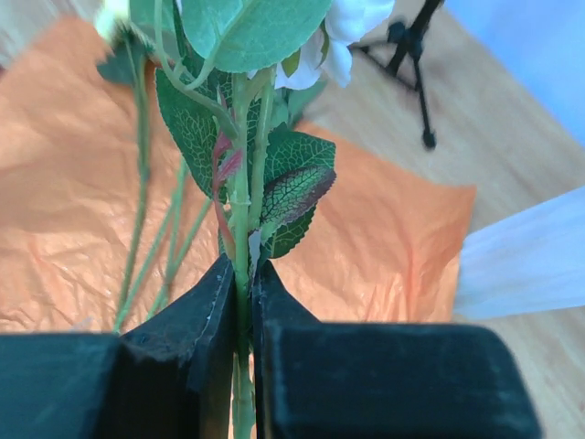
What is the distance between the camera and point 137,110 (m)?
0.416 m

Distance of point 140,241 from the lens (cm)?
37.6 cm

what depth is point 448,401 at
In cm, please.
3.2 cm

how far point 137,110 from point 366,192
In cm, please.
26.8 cm

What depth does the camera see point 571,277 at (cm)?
27.9 cm

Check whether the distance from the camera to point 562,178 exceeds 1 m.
no

